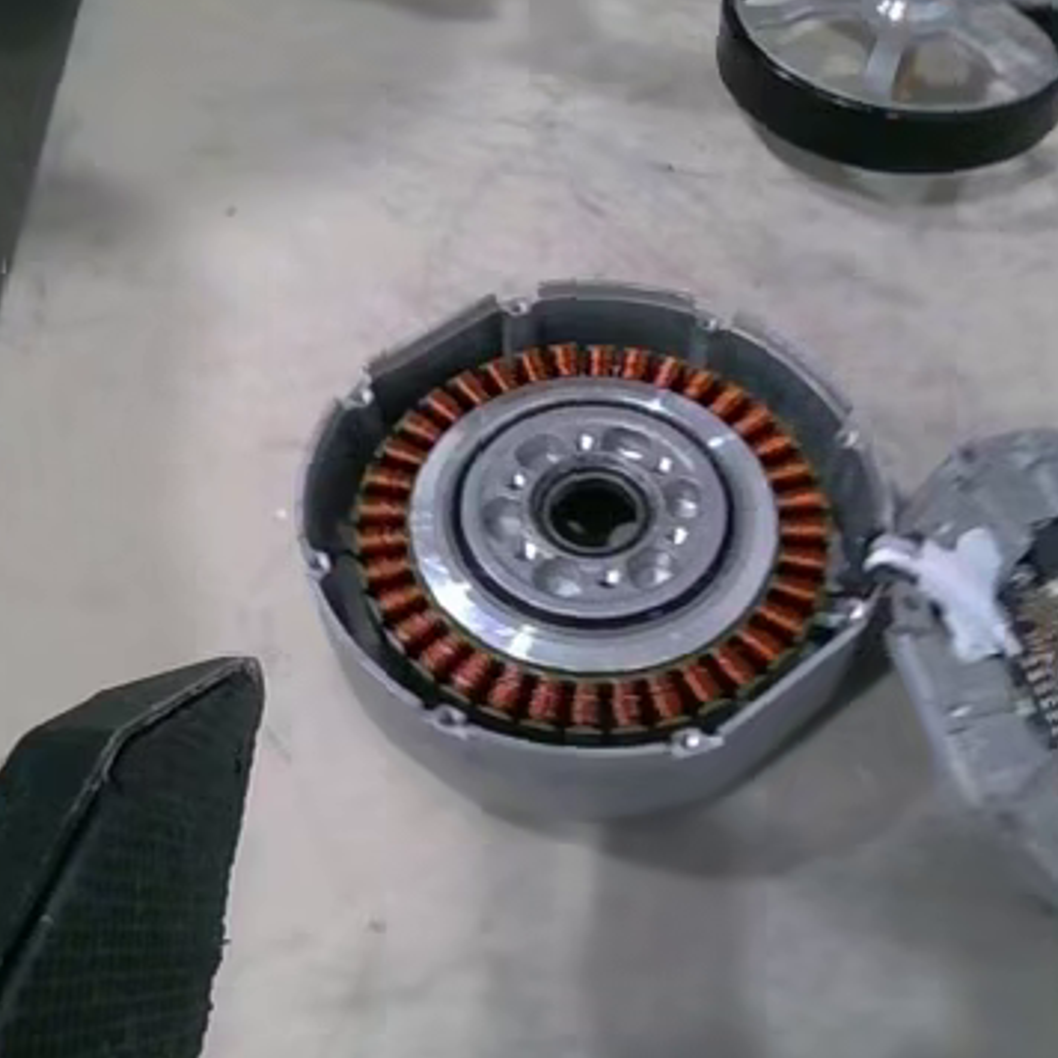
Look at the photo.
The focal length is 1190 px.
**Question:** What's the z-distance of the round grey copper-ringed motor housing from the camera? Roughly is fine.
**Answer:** Estimated at 8 inches.

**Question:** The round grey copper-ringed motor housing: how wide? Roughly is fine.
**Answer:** About 4 inches.

